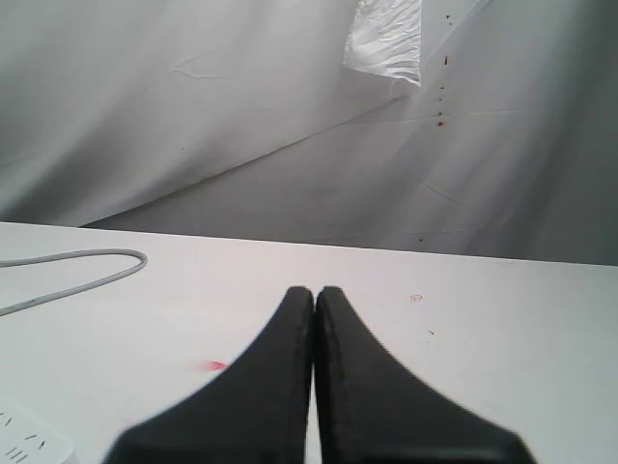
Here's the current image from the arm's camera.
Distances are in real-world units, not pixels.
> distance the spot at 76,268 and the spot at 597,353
The distance is about 62.9 cm.
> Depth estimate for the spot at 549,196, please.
Approximately 93.2 cm.
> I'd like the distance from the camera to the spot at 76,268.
It's 64.6 cm away.
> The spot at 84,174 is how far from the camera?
That's 102.0 cm.
